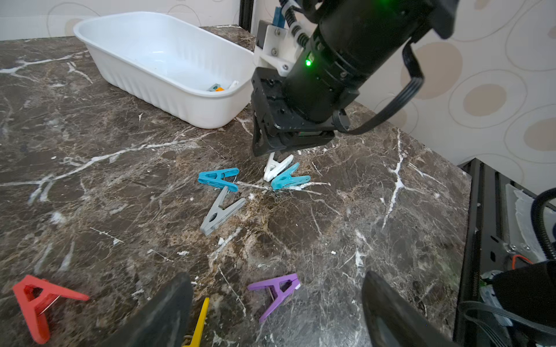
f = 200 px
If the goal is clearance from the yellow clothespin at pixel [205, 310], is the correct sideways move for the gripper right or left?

right

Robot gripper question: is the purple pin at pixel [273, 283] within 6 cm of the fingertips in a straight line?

No

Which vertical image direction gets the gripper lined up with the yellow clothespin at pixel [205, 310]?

down

